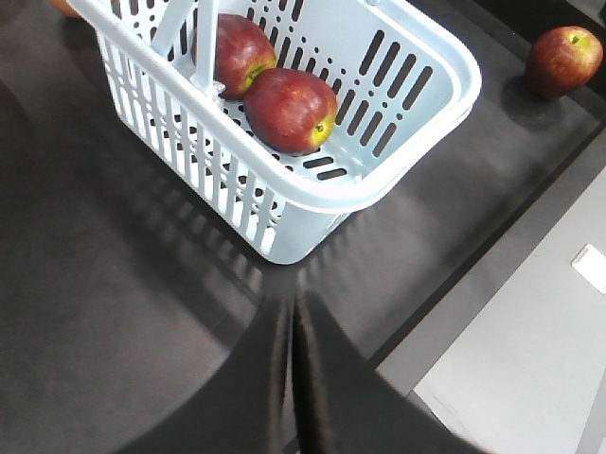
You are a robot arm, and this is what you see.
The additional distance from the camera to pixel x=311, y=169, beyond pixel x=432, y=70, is 8 cm.
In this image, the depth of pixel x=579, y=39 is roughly 50 cm.
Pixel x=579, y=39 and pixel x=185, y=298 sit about 48 cm from each other.
